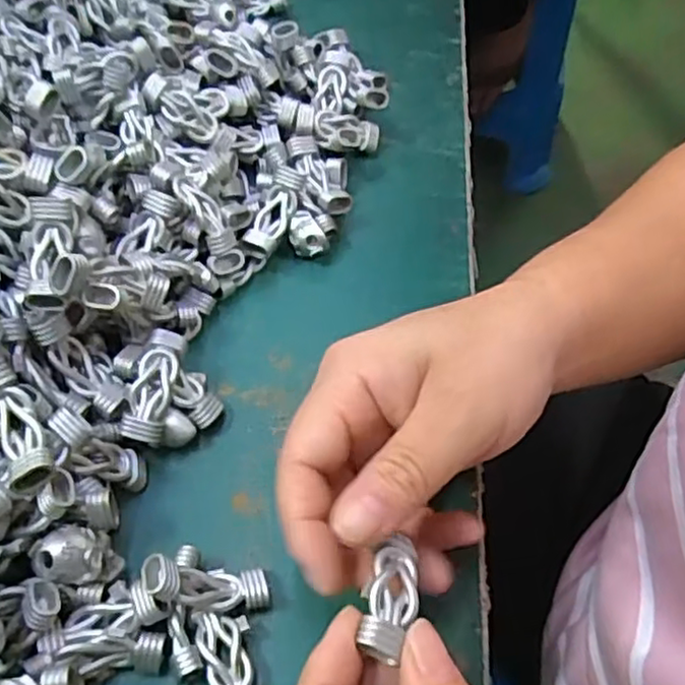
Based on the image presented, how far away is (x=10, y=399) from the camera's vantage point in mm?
238

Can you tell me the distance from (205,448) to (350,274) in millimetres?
111

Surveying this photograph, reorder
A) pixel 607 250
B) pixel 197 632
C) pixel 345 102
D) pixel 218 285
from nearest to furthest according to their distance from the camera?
pixel 197 632 < pixel 607 250 < pixel 218 285 < pixel 345 102

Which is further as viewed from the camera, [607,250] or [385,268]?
[385,268]

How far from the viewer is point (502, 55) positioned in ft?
3.740

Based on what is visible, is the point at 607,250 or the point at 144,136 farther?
the point at 144,136

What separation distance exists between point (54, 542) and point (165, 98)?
210 millimetres

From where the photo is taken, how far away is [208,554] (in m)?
0.259

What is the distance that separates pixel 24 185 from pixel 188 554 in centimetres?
16.0

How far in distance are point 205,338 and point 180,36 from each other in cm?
16.0

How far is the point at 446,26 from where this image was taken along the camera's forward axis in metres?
0.458

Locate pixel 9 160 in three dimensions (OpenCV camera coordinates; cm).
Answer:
(-13.1, -7.0, 29.0)

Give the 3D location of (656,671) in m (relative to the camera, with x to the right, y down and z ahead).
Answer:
(0.105, 0.111, 0.222)

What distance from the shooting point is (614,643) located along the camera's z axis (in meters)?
0.244

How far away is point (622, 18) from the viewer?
159.3 centimetres

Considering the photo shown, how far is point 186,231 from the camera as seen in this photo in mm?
321

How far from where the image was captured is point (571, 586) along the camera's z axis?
0.356m

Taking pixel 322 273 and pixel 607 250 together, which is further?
pixel 322 273

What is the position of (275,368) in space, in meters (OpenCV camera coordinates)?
(-0.029, 0.014, 0.311)

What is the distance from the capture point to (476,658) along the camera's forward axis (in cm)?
24.2

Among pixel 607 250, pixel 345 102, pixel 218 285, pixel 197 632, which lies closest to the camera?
pixel 197 632

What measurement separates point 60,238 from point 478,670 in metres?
0.226

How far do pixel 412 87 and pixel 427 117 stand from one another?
2.8 cm
